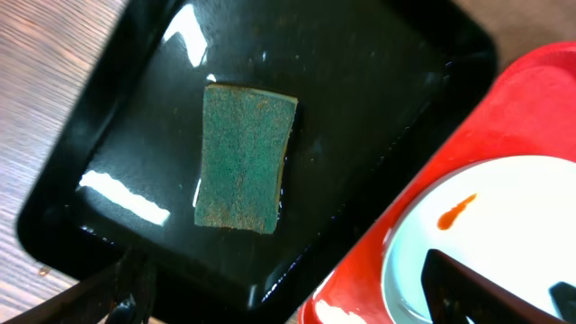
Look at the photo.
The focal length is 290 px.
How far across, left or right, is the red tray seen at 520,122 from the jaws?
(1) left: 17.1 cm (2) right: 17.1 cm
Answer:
2
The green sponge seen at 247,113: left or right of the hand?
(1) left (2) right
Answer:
1
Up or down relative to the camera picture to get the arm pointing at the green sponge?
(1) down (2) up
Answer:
2
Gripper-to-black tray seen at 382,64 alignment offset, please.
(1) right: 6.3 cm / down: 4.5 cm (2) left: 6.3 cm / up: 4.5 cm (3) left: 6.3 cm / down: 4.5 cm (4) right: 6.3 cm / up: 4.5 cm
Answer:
4
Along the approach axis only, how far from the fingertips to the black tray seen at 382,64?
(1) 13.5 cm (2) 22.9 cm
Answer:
1
